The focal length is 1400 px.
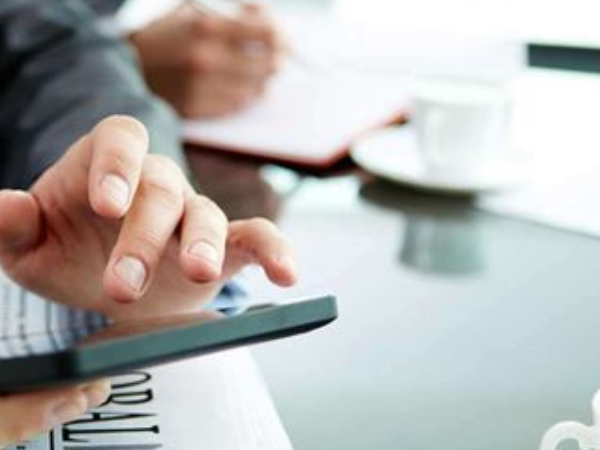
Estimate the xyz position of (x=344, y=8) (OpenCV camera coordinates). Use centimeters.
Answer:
(5, -25, 164)

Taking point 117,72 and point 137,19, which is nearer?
point 117,72

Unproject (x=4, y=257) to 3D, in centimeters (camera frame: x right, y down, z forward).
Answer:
(-18, 2, 83)

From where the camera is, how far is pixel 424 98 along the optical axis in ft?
3.83

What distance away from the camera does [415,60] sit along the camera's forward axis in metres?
1.41

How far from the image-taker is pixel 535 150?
1.23 m

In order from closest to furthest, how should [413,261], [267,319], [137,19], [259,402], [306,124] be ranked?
1. [267,319]
2. [259,402]
3. [413,261]
4. [306,124]
5. [137,19]

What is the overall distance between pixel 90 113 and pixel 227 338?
0.57 meters

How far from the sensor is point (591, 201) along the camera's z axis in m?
1.12

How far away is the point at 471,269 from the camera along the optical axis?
38.6 inches

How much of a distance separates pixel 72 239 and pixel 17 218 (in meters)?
0.05

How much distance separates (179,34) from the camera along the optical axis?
1.31 metres

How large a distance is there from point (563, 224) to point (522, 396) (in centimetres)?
31

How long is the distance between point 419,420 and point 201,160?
0.48m

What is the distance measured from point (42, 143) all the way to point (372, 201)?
0.86ft

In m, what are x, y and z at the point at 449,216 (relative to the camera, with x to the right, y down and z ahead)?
(0.11, -0.01, 1.09)

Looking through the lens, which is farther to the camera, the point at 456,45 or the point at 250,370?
the point at 456,45

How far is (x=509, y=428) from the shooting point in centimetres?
75

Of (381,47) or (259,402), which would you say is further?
(381,47)

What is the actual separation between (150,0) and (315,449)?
1143 mm

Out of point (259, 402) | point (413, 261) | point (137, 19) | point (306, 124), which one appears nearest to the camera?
point (259, 402)

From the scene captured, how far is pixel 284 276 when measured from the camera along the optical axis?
0.75 meters

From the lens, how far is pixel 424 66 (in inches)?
55.1
